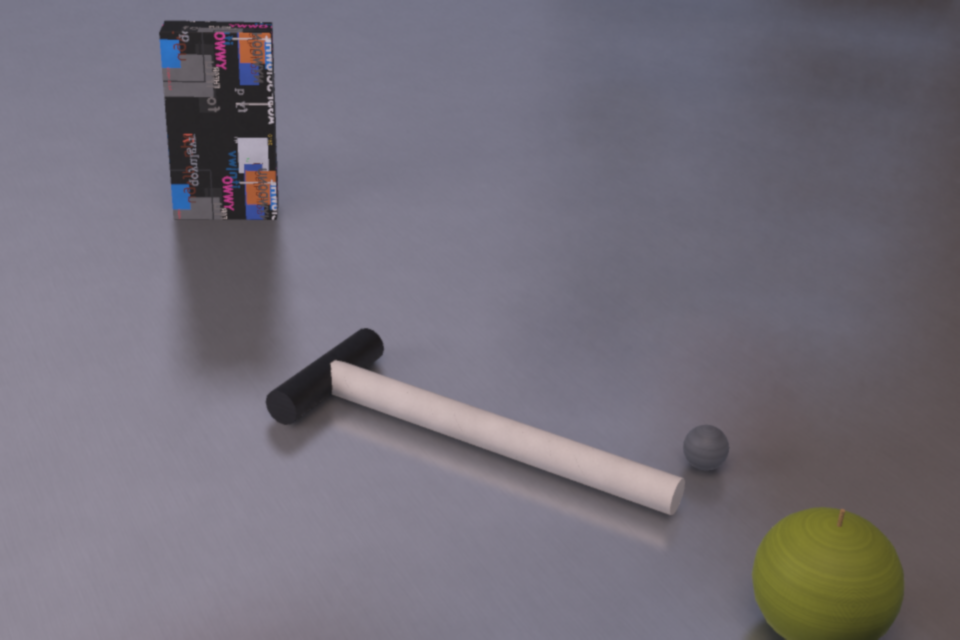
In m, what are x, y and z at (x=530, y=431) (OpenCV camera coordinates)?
(0.034, 0.075, 0.831)

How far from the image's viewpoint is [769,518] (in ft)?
2.625

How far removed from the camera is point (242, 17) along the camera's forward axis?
1816 millimetres

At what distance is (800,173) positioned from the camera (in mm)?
1354

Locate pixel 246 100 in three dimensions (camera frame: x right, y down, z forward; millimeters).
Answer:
(-211, -198, 1122)

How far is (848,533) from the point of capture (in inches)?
26.26

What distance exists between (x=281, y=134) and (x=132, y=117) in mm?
178

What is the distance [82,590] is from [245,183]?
20.89 inches

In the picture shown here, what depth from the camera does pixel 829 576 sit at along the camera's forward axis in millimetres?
652

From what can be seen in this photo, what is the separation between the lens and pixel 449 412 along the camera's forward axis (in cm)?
85.2

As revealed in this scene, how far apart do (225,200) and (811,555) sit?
696mm

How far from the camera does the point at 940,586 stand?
74.8cm

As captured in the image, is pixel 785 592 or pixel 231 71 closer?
pixel 785 592

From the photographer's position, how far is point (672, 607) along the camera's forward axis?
2.363ft

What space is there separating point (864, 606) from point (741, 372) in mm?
332

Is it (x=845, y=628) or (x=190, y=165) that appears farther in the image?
(x=190, y=165)

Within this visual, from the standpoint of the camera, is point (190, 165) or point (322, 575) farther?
point (190, 165)

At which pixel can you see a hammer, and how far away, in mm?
(466, 423), 846 mm
